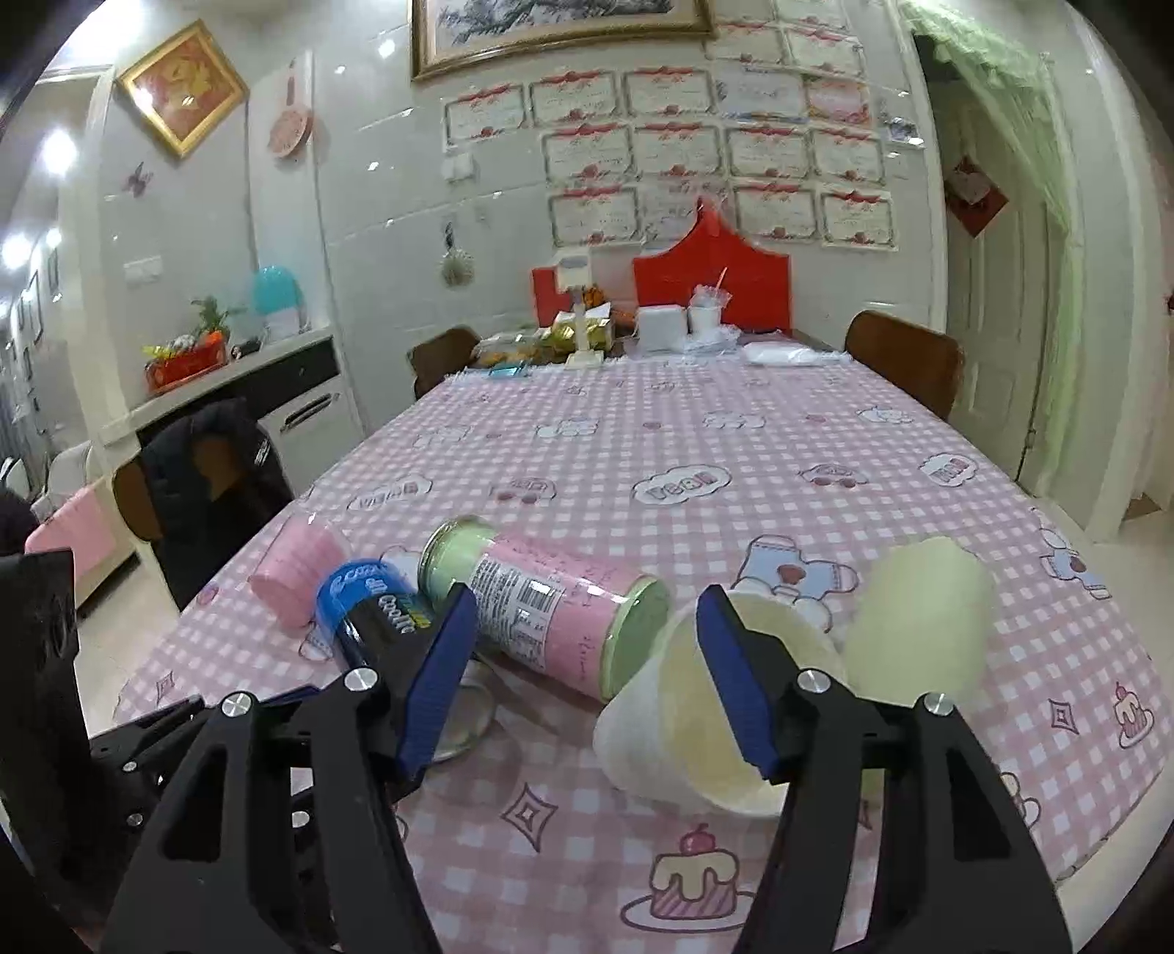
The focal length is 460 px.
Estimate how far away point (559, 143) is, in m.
1.061
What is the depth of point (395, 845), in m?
0.043
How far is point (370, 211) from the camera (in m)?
1.198
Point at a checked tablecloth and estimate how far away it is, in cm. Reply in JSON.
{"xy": [733, 456], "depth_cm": 44.9}
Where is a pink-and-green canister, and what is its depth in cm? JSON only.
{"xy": [550, 615], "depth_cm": 19.7}
